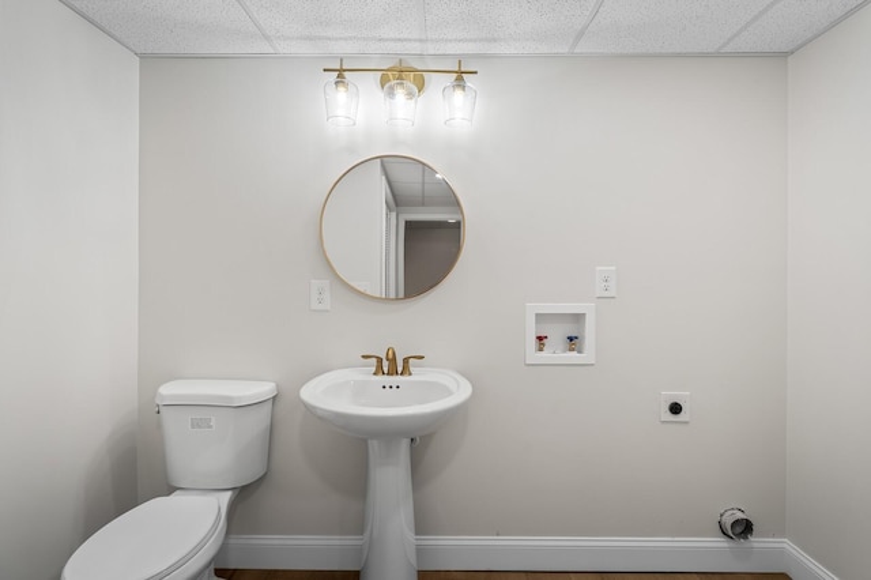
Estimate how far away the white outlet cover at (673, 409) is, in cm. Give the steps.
Opposite edges: (675, 392), (675, 422)
Real span ≈ 12.5 cm
Span in pixels = 422 - 392 = 30 px
Focal length ≈ 440 px
Depth = focal length · real span / span in pixels = 440 · 12.5 / 30 = 183.3 cm
